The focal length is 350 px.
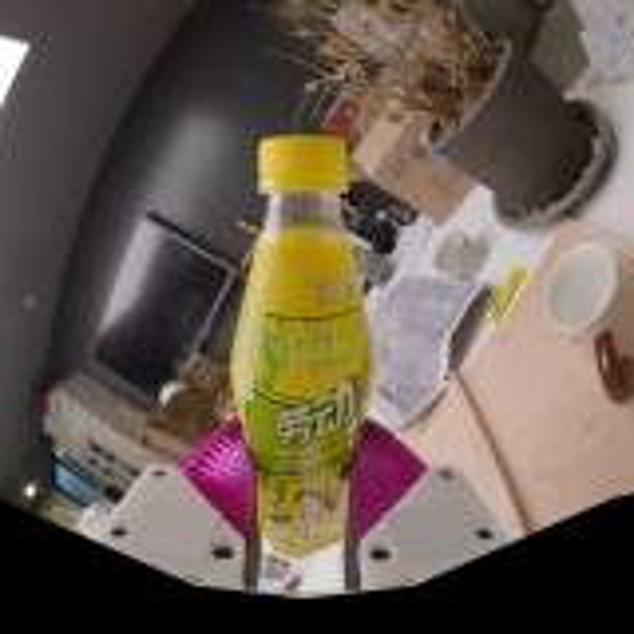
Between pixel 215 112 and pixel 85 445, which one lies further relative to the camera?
pixel 85 445

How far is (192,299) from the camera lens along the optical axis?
2.601m

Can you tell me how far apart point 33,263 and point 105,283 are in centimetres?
72.6

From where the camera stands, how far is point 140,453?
9.253 ft

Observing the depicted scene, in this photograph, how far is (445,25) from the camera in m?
0.320

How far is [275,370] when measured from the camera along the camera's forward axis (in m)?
0.108

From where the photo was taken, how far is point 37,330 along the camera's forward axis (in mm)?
2501

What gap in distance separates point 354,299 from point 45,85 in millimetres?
2202

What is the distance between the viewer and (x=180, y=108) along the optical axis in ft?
7.007

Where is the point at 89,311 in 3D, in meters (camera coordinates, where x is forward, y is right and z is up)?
(2.730, -2.117, 0.008)

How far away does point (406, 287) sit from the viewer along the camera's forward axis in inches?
30.78

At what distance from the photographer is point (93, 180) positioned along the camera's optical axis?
2.290m

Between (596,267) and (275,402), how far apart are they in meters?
0.310

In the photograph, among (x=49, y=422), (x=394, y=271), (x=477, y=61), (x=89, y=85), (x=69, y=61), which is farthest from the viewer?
(x=49, y=422)

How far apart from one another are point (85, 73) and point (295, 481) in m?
2.442

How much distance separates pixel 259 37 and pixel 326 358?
9.260 feet

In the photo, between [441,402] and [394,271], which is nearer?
[441,402]

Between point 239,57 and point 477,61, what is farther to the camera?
point 239,57

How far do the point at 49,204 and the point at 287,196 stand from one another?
2.721 m

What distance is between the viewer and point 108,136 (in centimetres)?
212.3

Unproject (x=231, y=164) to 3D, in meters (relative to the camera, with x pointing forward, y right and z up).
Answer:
(2.313, -0.623, 1.109)

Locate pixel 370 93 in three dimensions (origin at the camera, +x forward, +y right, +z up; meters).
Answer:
(0.460, 0.088, 0.349)

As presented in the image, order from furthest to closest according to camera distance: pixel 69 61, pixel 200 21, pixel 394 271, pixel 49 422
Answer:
pixel 49 422, pixel 200 21, pixel 69 61, pixel 394 271
